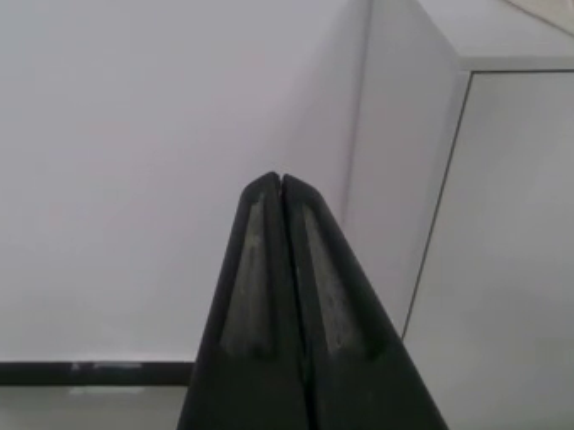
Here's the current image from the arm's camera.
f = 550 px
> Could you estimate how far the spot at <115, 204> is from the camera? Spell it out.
fifty-seven centimetres
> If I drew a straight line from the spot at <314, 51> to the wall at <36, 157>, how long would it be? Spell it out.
twenty-eight centimetres
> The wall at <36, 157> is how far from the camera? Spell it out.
fifty-two centimetres
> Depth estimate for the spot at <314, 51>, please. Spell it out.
forty-six centimetres
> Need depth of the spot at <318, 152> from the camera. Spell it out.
fifty-four centimetres
